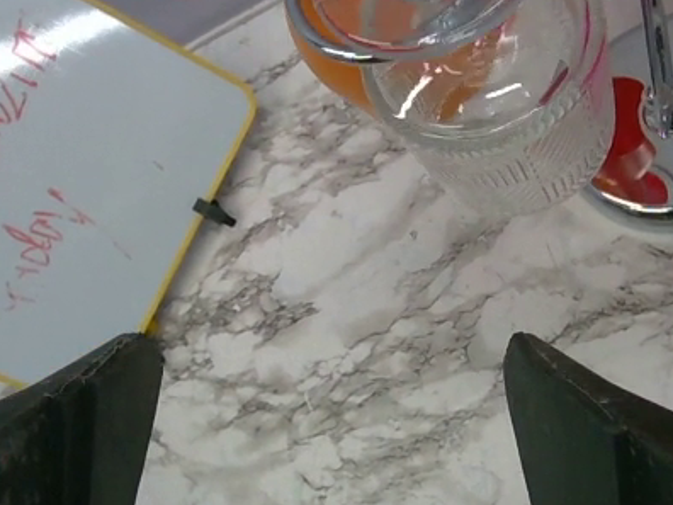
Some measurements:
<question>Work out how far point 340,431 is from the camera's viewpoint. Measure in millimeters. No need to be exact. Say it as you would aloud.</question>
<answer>five hundred nineteen millimetres</answer>
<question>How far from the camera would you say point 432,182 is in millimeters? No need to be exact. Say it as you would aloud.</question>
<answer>five hundred twenty-nine millimetres</answer>
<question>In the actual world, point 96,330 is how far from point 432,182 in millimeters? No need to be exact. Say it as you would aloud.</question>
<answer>three hundred forty-five millimetres</answer>
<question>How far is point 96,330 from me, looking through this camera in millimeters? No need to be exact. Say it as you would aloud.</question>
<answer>six hundred thirty-one millimetres</answer>
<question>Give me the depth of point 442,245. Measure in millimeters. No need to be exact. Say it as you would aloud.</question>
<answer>five hundred nine millimetres</answer>
